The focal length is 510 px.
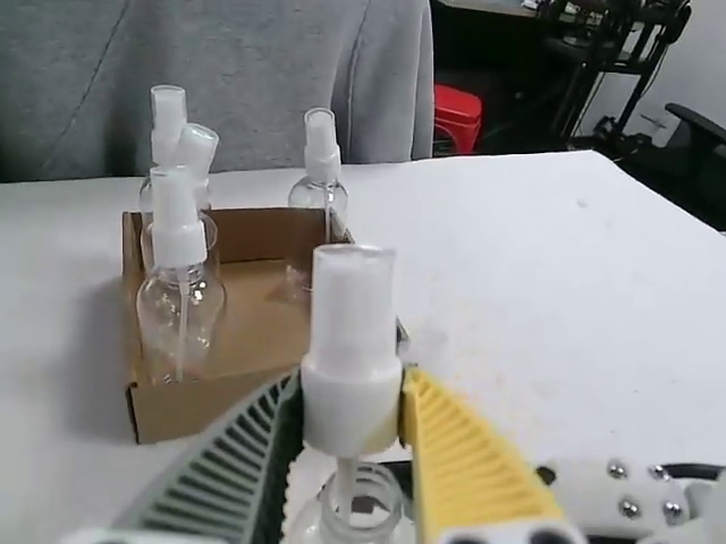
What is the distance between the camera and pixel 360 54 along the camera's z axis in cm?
51.2

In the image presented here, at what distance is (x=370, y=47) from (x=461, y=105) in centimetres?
120.5

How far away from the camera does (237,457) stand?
0.09m

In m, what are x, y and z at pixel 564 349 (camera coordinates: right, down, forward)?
(0.155, 0.058, 0.395)

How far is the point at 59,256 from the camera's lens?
387 millimetres

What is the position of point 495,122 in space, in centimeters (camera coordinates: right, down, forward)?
(53.4, -61.3, 207.6)

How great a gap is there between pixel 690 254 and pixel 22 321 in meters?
0.61

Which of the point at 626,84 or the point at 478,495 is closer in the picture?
the point at 478,495

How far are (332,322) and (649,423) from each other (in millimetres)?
325

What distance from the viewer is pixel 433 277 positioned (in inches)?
17.40

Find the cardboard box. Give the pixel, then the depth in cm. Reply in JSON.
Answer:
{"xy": [194, 397], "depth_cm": 26.9}

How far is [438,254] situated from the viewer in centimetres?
47.0

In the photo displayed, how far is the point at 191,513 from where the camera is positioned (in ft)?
0.26

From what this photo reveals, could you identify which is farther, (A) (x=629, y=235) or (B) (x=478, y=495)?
(A) (x=629, y=235)

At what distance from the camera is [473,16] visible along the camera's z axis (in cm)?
182.9

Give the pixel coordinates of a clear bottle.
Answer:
(346,503)

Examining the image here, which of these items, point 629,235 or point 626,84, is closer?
point 629,235

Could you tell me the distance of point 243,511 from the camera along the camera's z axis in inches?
3.15

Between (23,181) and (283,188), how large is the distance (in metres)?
0.23
